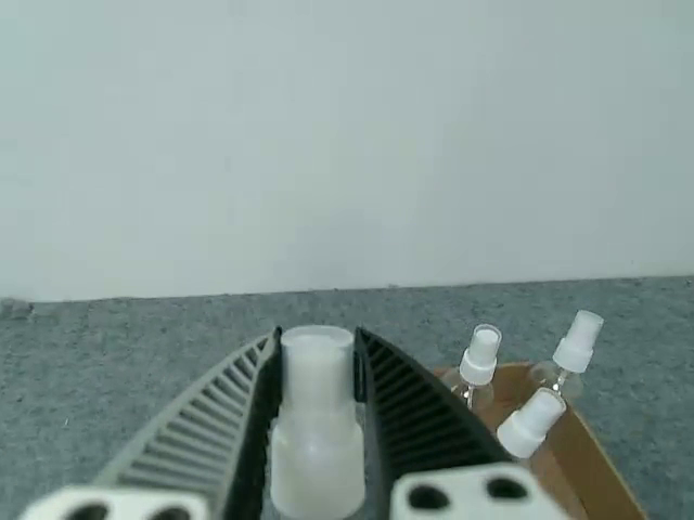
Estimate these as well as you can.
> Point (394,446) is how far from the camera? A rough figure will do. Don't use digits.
eighty-seven millimetres
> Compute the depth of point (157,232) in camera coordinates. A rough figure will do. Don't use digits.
five hundred forty-four millimetres
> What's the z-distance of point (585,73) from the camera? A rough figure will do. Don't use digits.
five hundred millimetres
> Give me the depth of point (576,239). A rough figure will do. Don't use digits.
six hundred thirty-eight millimetres
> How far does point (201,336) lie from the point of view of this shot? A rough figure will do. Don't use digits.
five hundred forty-one millimetres
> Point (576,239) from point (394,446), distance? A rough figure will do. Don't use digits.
six hundred twenty-six millimetres
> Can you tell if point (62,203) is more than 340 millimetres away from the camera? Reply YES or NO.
YES
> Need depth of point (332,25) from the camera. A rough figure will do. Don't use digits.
four hundred forty-one millimetres
